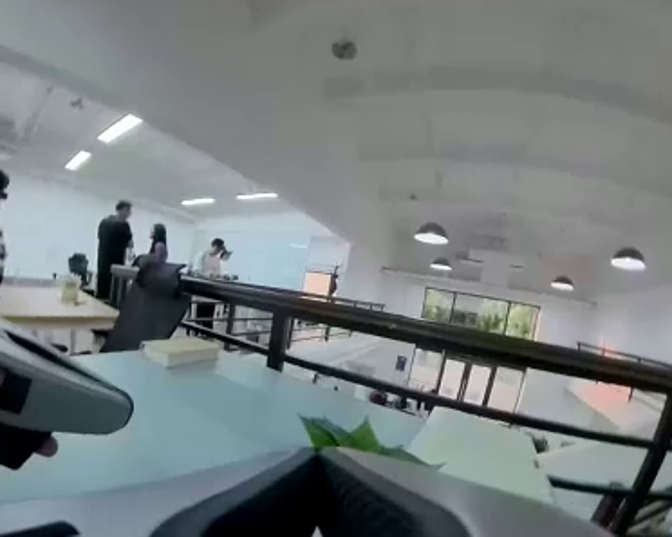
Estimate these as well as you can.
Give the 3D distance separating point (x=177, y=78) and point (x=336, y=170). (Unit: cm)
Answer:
285.6
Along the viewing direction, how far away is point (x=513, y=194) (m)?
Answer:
4.553
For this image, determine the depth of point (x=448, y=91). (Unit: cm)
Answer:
301.4
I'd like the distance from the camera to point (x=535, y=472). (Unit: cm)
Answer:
32.4
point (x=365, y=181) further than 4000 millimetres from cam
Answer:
Yes.
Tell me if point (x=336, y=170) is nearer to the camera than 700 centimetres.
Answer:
Yes.
